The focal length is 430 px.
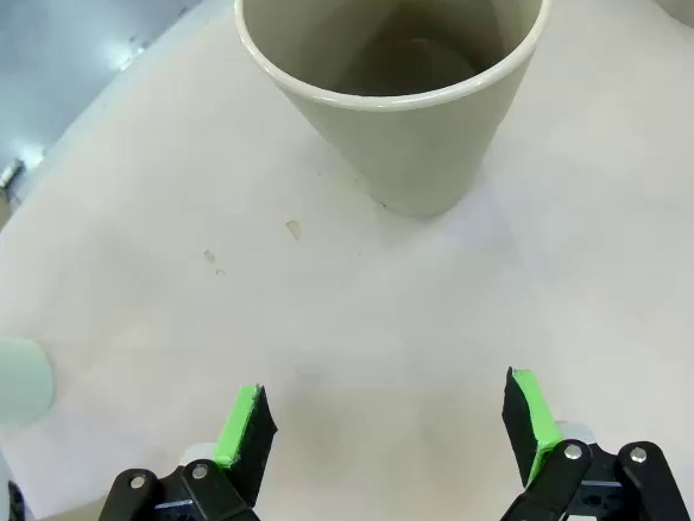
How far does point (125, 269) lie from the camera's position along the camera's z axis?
284 millimetres

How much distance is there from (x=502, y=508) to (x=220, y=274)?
227mm

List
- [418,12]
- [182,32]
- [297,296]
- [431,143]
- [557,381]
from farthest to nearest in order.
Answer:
[182,32] > [297,296] > [557,381] > [418,12] > [431,143]

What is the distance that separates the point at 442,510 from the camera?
8.61 inches

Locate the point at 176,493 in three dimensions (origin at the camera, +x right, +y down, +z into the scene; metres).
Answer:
(-0.042, 0.057, 0.090)

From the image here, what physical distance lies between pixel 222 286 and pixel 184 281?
3.0 centimetres

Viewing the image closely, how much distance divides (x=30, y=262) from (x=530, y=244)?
0.394 m

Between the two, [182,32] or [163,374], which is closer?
[163,374]

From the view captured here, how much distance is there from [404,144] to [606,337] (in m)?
0.182

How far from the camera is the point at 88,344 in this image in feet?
0.932

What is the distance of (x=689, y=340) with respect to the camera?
0.200 meters

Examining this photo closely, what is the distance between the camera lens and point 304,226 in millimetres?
259

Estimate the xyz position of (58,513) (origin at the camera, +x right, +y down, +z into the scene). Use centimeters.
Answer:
(-26.0, 22.4, 27.5)

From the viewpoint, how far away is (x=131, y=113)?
0.304 meters

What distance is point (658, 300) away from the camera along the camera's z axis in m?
0.209

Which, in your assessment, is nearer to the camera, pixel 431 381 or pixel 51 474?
pixel 431 381

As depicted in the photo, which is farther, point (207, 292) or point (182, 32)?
point (182, 32)

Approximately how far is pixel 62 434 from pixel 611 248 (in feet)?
1.392

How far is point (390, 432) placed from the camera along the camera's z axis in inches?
9.13

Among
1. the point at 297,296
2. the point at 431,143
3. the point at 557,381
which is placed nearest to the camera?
the point at 431,143

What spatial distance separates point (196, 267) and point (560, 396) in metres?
0.239

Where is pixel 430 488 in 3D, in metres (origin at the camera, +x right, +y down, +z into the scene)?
(0.049, 0.132, 0.222)

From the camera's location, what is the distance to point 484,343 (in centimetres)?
22.8
